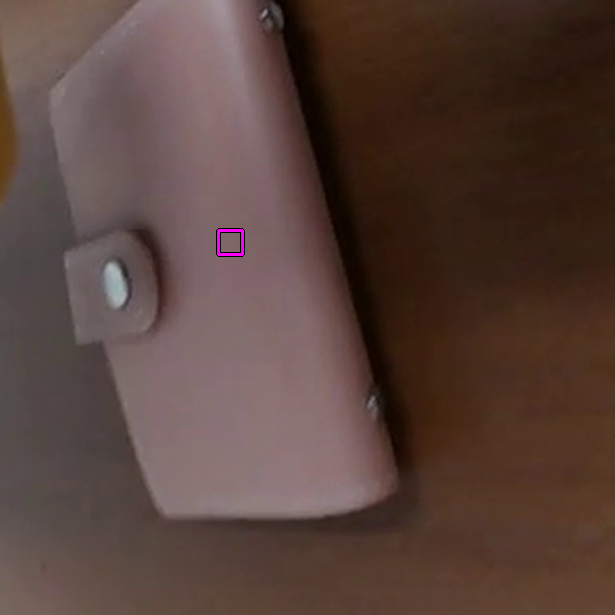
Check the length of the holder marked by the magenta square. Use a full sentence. Lengthwise, the holder marked by the magenta square comes in at around 10.9 centimetres.
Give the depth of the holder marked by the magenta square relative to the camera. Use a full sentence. The estimated depth of the holder marked by the magenta square from the camera is 16.2 centimetres.
